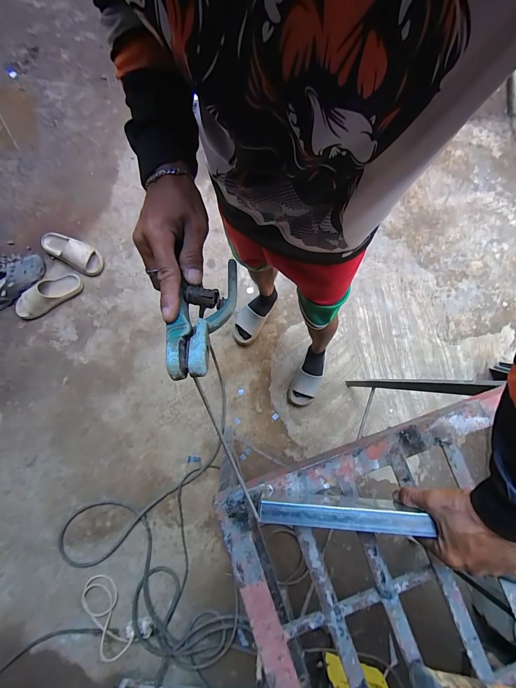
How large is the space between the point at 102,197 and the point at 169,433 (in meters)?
1.195

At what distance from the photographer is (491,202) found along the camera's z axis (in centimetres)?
143.8

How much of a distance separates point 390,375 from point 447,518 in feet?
3.434

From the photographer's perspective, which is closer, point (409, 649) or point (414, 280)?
point (409, 649)

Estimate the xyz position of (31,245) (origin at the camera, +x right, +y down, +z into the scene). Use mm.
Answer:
(-1082, -470, 1449)

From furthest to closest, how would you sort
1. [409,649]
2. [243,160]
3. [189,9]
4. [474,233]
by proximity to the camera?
[474,233]
[409,649]
[243,160]
[189,9]

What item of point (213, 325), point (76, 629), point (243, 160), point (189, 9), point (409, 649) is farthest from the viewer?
point (76, 629)

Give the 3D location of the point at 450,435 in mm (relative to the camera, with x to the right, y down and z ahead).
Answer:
(285, 135, 449)

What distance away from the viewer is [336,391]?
51.40 inches

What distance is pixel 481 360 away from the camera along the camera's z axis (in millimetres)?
1329

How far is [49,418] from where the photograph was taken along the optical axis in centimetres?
128.3

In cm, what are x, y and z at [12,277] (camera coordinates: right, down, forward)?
(-111.1, -30.1, 136.9)

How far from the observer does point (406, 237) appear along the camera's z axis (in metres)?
1.427

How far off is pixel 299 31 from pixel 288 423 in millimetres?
1217

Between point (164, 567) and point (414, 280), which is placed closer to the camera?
point (164, 567)

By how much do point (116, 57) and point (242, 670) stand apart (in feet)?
5.574

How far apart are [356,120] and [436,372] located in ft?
4.347

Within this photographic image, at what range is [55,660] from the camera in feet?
3.750

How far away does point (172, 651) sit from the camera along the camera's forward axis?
3.622 ft

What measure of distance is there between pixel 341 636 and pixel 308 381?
87.5cm

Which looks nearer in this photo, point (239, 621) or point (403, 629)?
point (403, 629)

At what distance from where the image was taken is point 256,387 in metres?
1.303

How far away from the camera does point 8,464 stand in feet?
3.974
